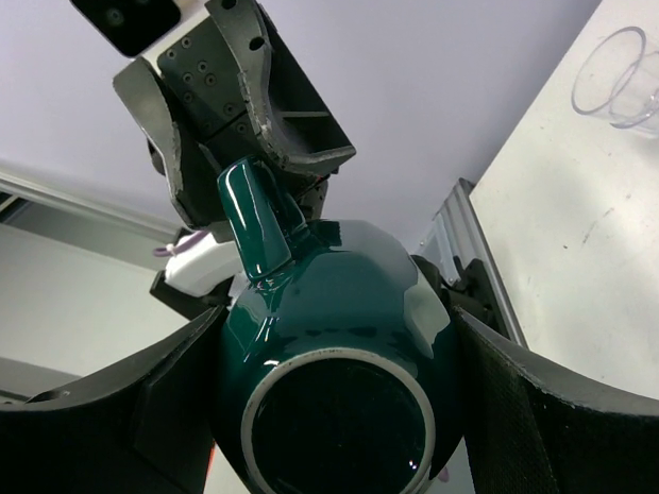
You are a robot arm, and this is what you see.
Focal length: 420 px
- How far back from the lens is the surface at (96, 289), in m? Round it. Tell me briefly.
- The surface at (96, 289) sits 2.76 m from the camera.
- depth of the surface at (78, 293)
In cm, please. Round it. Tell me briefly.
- Relative to the camera, the surface at (78, 293) sits at a depth of 271 cm.
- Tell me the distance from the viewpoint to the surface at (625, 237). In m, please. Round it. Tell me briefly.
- Relative to the camera, the surface at (625, 237) sits at a depth of 0.36 m.
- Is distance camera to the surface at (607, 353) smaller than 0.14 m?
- no
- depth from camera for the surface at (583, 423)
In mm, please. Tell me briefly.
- The distance from the camera to the surface at (583, 423) is 65 mm.
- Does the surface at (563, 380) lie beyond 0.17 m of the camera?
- no
